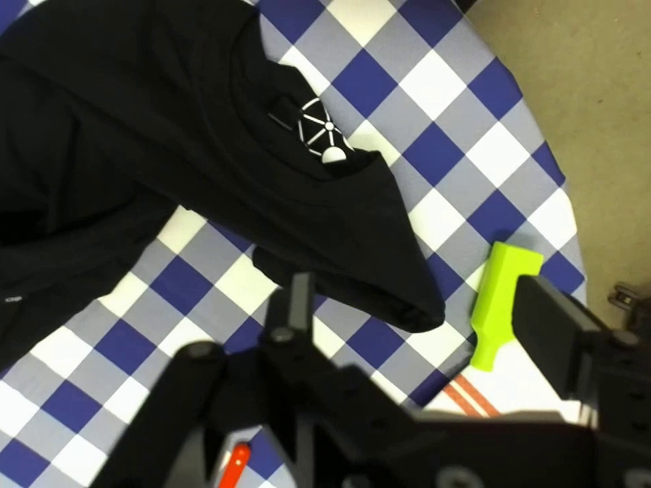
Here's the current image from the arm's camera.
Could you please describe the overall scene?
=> A dark garment lies on a surface covered with a blue, grey and white checkered cloth. A bright green object and an orange-red object are also visible, and parts of a black gripper appear in the foreground. A plain beige-brown floor can be seen beyond the edge of the cloth.
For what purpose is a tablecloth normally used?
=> A tablecloth is normally used to cover and protect or decorate the surface of a table.
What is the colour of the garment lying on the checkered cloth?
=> The garment is black.
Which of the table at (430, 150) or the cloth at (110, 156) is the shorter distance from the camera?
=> the cloth
